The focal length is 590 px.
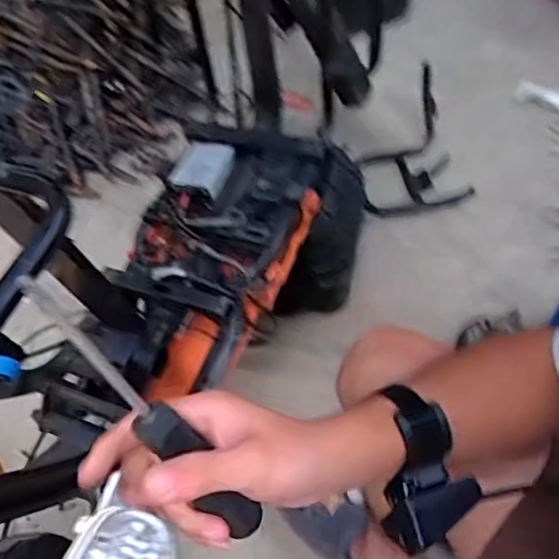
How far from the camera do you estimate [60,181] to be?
4.142ft

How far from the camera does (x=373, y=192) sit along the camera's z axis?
3.927 feet

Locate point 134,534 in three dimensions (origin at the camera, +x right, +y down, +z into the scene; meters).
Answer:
(-0.070, 0.124, 0.284)

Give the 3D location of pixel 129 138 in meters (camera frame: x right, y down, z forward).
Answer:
(-0.345, -0.324, 1.350)

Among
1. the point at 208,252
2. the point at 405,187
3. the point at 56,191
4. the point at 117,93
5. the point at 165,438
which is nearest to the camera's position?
the point at 165,438

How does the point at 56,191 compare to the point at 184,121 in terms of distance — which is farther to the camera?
the point at 184,121

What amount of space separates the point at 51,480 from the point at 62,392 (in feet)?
0.801

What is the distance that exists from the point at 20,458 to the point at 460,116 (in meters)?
1.100

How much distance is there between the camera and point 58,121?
1316mm

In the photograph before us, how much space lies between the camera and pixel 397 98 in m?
1.319

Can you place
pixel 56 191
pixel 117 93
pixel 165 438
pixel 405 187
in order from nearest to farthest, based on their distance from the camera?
pixel 165 438
pixel 56 191
pixel 405 187
pixel 117 93

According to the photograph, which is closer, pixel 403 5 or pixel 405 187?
pixel 405 187

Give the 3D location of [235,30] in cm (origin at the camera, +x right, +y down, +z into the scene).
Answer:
(-6.4, -35.8, 84.0)

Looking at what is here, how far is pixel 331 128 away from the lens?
122.2cm

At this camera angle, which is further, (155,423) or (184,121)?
(184,121)

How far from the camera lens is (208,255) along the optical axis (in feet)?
2.612

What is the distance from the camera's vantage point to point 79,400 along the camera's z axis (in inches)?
25.89

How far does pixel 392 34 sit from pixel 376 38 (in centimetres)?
7.1

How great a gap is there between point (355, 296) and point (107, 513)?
2.693 ft

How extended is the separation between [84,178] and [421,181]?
2.400 ft

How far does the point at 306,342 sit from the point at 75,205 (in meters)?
0.578

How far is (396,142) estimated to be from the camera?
129.8 cm

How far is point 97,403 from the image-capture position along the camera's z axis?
65.8 cm
